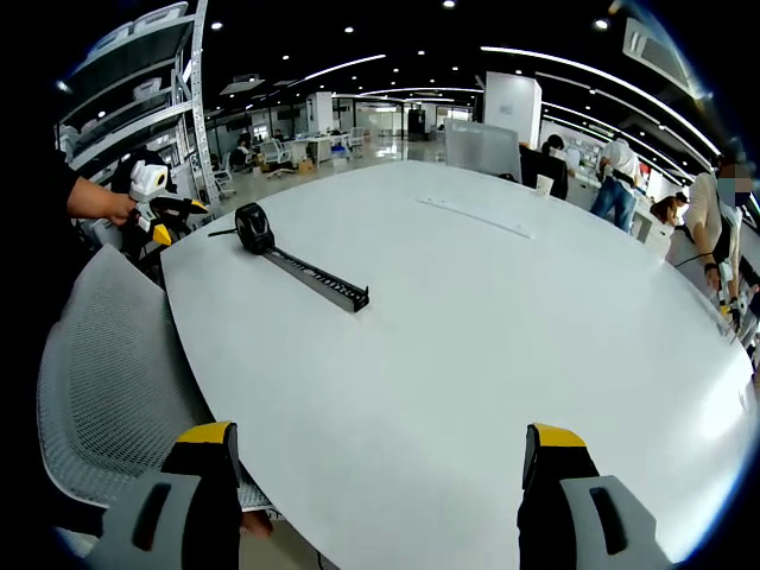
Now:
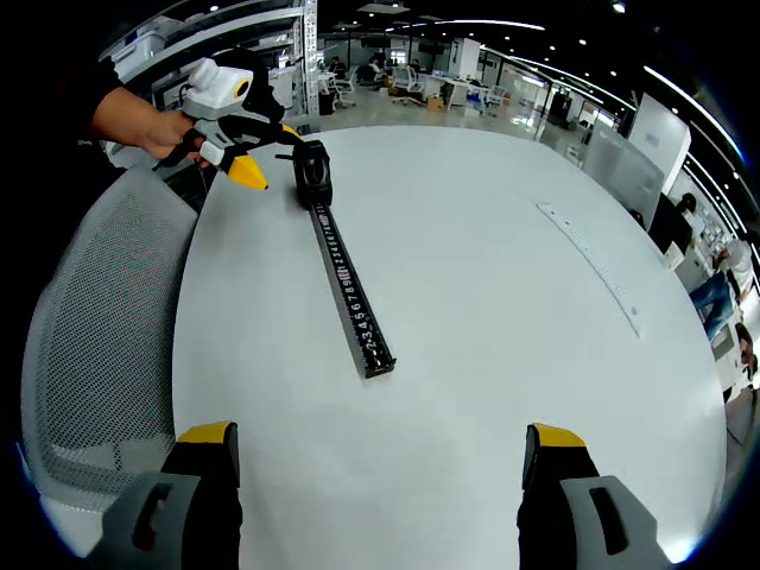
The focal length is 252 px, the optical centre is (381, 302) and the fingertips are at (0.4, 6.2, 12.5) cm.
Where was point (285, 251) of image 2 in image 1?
[253, 284]
